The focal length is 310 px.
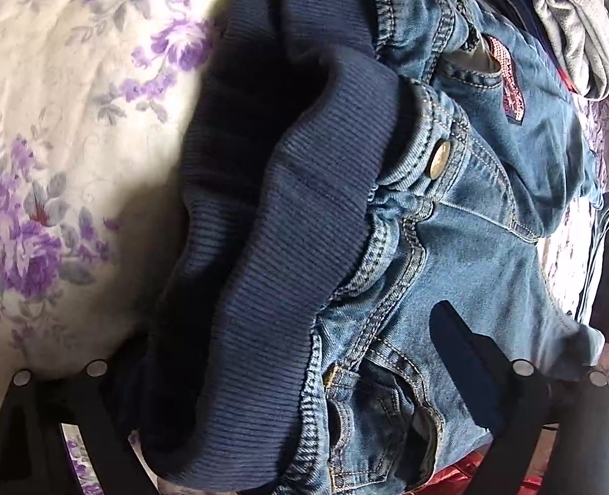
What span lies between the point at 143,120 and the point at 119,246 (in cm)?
3.5

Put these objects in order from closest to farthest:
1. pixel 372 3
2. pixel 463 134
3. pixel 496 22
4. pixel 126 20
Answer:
pixel 126 20, pixel 372 3, pixel 463 134, pixel 496 22

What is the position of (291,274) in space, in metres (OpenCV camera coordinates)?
(-0.003, 0.007, 0.078)

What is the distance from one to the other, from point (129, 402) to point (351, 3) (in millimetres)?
147

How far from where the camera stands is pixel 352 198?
8.4cm

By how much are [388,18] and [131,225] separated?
0.11 m

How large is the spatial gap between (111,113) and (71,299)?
0.173ft

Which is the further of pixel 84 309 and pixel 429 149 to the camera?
pixel 429 149

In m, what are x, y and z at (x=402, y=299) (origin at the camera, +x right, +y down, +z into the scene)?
(0.040, 0.022, 0.119)

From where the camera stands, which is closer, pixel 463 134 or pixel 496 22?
pixel 463 134

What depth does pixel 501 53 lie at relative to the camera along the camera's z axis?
0.459ft

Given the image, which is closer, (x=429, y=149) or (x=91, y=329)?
(x=91, y=329)

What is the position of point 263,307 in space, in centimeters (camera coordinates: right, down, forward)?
(-1.0, 1.5, 7.6)

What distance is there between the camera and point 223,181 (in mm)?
82

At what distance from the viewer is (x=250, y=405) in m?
0.07

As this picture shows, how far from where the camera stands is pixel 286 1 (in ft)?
0.25

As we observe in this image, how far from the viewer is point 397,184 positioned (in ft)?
0.32

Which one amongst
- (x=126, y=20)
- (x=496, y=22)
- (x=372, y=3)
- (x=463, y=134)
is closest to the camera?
(x=126, y=20)

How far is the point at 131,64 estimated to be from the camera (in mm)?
63

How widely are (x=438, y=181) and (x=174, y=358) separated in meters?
0.11

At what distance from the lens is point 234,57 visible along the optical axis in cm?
7.8

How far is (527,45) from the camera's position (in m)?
0.15

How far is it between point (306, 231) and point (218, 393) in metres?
0.05
